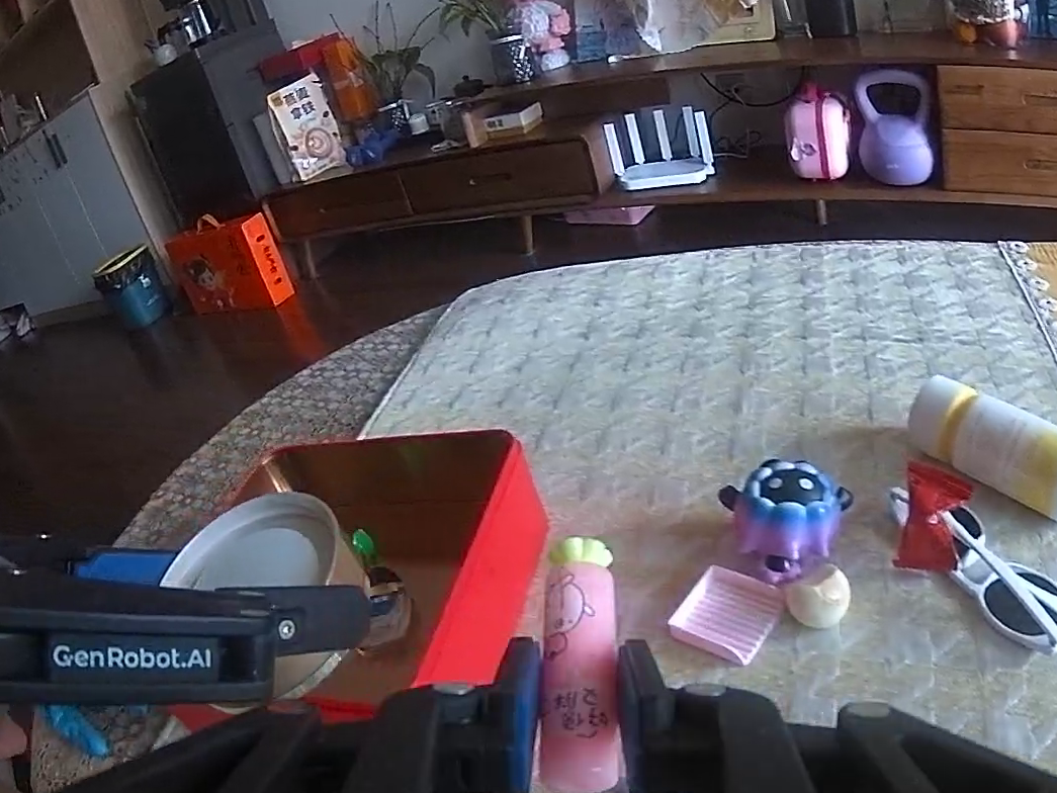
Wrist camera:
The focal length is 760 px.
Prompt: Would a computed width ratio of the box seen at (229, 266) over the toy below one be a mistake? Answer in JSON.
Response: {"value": "yes"}

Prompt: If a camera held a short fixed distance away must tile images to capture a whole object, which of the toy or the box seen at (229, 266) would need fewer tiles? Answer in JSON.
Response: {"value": "the toy"}

